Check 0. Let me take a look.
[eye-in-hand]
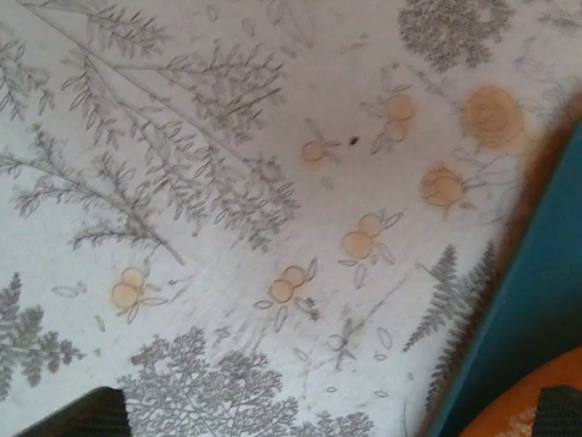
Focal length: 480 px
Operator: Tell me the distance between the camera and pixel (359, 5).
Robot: around 0.206 meters
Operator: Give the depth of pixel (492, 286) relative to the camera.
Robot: around 0.203 meters
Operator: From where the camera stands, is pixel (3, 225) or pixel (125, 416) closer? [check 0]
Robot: pixel (125, 416)
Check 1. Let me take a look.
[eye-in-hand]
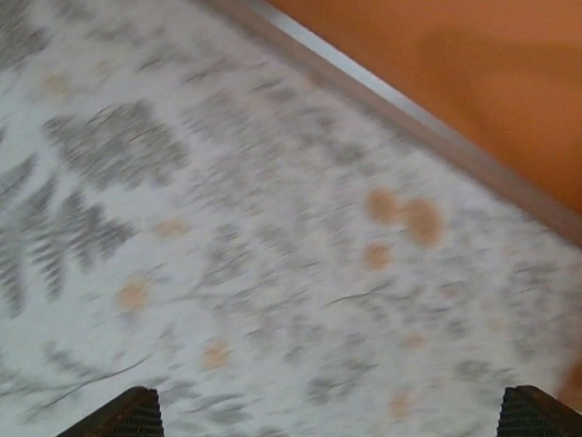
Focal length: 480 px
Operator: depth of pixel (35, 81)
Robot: around 0.265 meters
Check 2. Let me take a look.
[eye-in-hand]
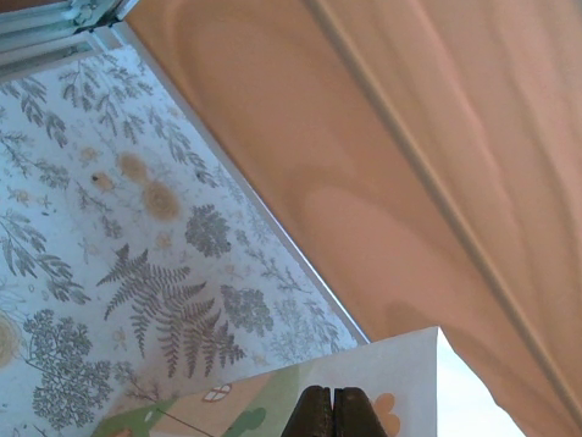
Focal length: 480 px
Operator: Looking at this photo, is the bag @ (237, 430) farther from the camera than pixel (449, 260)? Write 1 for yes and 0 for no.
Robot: 0
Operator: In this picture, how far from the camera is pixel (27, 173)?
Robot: around 0.380 meters
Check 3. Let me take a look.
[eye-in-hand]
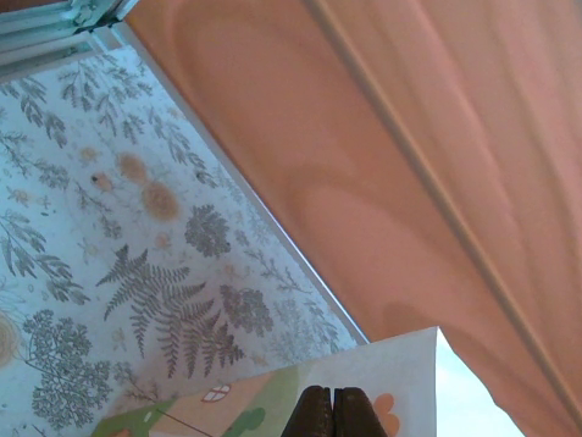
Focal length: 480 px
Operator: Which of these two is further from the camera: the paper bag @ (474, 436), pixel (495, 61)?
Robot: pixel (495, 61)
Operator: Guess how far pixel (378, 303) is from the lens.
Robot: around 0.634 meters
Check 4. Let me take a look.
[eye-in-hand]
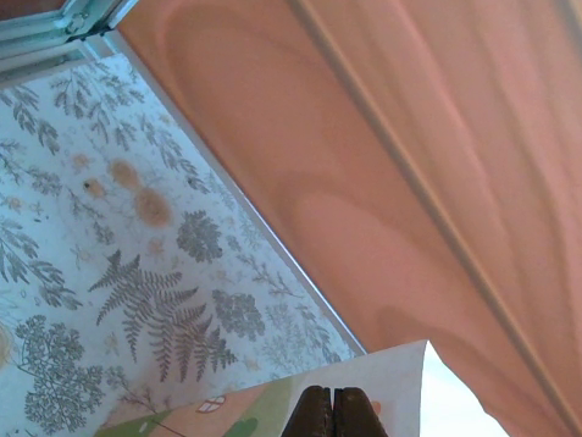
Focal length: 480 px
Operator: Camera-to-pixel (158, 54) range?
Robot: around 0.571 meters
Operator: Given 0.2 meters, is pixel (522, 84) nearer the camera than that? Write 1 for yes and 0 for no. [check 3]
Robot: 0
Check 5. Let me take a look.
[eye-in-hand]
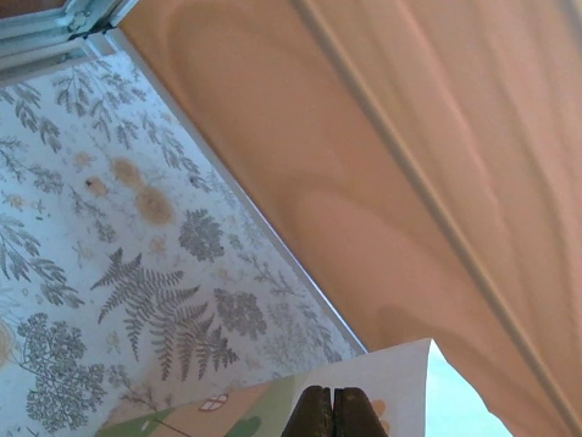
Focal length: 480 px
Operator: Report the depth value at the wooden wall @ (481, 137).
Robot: around 0.486 meters
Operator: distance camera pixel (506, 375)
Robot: around 0.618 meters
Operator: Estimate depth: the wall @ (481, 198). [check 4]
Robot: around 0.516 meters
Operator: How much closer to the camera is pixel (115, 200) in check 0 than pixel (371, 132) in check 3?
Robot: 0.333 meters
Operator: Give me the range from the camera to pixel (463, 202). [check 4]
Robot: around 0.526 meters
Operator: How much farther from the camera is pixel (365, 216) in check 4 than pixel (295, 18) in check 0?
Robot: 0.374 meters
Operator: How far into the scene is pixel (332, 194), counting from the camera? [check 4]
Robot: around 0.579 meters
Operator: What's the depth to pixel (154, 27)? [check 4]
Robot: around 0.558 meters
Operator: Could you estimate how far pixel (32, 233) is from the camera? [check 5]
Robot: around 0.371 meters
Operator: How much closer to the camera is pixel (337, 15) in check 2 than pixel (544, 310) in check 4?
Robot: 0.074 meters
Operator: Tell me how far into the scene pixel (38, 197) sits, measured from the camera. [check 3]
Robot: around 0.379 meters
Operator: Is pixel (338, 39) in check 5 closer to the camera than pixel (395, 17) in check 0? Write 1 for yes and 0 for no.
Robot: 0
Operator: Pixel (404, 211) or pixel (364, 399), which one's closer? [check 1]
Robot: pixel (364, 399)
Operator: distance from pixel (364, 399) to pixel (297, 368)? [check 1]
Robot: around 0.055 meters
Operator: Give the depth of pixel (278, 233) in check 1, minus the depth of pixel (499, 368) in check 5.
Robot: -0.308 meters
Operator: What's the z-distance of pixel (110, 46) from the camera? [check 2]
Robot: around 0.519 meters
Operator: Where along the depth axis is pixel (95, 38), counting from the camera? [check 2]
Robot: around 0.516 meters
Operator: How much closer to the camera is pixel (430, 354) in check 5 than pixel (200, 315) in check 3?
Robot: 0.256 meters
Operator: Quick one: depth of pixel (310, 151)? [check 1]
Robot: around 0.333 meters
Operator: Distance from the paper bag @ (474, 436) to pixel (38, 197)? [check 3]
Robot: around 0.347 meters
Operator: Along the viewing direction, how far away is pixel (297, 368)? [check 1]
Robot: around 0.294 meters
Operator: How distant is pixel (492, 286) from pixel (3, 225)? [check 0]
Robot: around 0.200 meters
